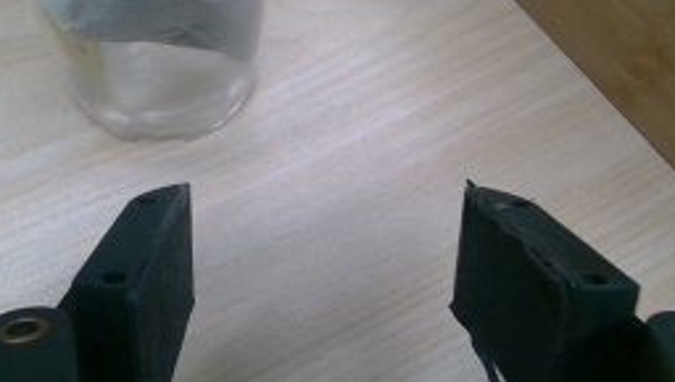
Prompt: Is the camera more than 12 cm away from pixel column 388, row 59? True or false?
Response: True

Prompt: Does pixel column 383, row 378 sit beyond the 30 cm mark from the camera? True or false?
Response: False

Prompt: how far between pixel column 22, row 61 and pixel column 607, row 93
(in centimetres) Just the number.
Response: 15.9

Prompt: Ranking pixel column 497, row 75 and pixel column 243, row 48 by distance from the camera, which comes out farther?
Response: pixel column 497, row 75

